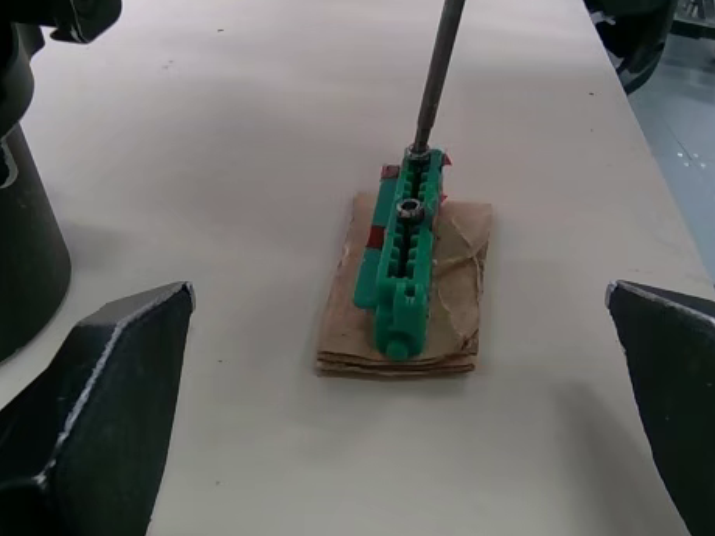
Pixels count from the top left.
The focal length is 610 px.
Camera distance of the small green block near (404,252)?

11.5 cm.

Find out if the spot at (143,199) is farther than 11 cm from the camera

Yes.

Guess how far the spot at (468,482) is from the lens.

9.7 cm.

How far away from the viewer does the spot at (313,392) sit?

10.7 cm.

